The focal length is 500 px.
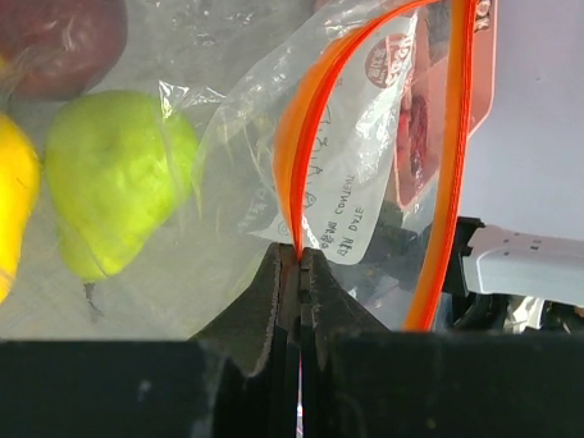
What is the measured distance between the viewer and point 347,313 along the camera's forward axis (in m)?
0.091

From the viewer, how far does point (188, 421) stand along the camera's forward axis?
32mm

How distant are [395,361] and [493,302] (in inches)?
41.30

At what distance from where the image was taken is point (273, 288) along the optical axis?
105mm

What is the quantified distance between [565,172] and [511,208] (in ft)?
0.380

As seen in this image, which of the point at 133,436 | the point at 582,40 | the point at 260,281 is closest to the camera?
the point at 133,436

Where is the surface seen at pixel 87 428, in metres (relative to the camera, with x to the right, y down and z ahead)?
(-0.012, 0.013, 0.032)

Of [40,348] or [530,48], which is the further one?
[530,48]

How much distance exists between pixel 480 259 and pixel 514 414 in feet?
1.694

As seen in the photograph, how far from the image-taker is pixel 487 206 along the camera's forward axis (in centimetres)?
87.2

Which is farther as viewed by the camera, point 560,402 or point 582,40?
point 582,40

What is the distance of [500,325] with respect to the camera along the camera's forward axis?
1.006 meters

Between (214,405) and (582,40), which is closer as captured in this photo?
(214,405)

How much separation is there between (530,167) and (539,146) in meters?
0.040

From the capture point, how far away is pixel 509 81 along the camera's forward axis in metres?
0.722

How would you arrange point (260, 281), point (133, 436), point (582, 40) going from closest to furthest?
point (133, 436), point (260, 281), point (582, 40)

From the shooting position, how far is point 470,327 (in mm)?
1000

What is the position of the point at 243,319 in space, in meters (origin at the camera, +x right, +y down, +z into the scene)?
(-0.008, 0.017, 0.089)

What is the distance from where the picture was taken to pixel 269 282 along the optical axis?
0.109 metres

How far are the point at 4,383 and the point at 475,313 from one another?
1.046 metres

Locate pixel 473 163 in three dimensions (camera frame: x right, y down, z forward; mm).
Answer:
(308, -95, 839)

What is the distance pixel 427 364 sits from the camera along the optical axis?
0.033m

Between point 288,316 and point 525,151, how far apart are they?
30.89 inches
